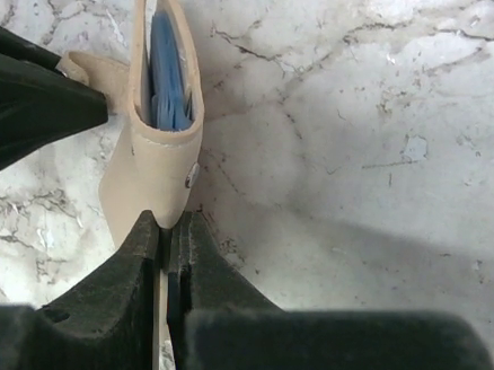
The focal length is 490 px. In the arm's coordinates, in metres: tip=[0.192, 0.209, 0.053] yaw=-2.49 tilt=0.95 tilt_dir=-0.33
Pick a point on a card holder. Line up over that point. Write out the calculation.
Card holder: pixel (148, 168)
Going straight down, the gripper lands at: (246, 197)
Gap right in the picture ≈ 0.000 m
Gap up in the picture ≈ 0.018 m
Picture right, in the arm's axes = (cos(yaw), sin(yaw)) = (cos(-2.49), sin(-2.49)) = (-0.795, -0.606)
Picture up, in the arm's axes = (-sin(yaw), cos(yaw)) = (0.606, -0.795)
Move = gap right × picture right + gap up × picture up = 0.000 × (-0.795, -0.606) + 0.018 × (0.606, -0.795) = (0.011, -0.014) m
Target = tip + move = (0.192, 0.209) + (0.011, -0.014) = (0.203, 0.195) m
Length of the move = √(0.011² + (-0.014)²) = 0.018 m
Lined up before the move (within 0.02 m)? 0.018 < 0.02, so yes
